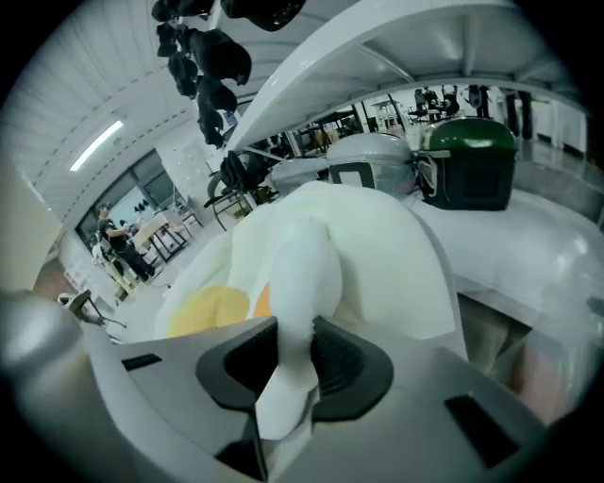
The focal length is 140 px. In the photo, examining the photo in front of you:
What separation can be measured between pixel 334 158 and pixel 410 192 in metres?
0.316

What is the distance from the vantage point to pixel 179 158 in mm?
2345

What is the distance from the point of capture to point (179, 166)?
7.844 feet

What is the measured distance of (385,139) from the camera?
0.385 m

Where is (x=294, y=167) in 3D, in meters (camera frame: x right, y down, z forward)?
(-0.023, -0.519, 0.871)

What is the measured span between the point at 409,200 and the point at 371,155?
0.215m

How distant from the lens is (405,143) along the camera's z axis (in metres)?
0.398

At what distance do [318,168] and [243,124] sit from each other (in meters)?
0.592

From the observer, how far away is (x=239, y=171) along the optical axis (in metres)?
0.671

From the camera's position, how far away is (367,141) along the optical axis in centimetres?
39.0

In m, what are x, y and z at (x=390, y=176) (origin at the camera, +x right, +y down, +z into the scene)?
(0.306, -0.230, 0.399)

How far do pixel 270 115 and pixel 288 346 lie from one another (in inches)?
21.29

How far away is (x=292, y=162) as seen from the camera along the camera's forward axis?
87.7cm

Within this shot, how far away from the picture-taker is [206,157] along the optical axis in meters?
2.672

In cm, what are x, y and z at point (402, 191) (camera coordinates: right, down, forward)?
(37.5, -19.7, 42.7)

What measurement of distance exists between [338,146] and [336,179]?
131 mm

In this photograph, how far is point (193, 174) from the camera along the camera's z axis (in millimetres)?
2611
